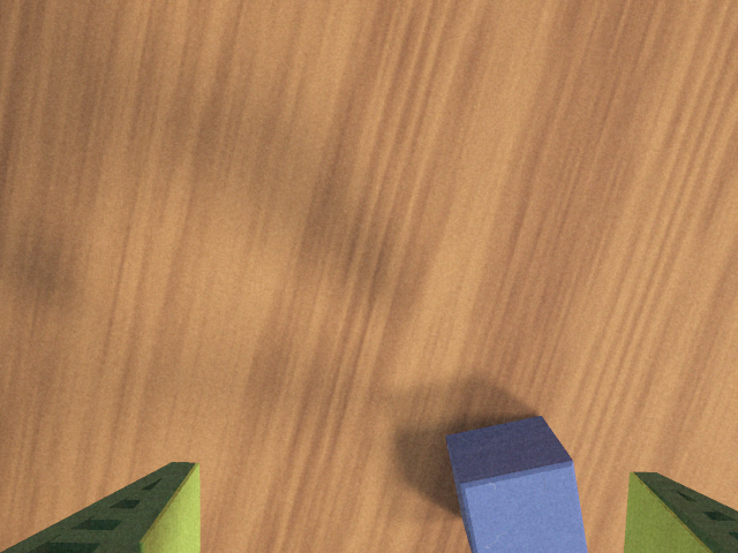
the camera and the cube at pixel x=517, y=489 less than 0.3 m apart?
yes
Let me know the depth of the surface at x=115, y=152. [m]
Estimated at 0.150 m.
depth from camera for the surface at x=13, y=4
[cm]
It's roughly 14.3 cm from the lens.
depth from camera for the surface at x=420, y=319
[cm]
Somewhere near 15.9 cm.
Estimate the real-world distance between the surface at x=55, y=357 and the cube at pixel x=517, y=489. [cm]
Somewhere around 12.0 cm.
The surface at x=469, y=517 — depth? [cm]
It's about 14.0 cm away.
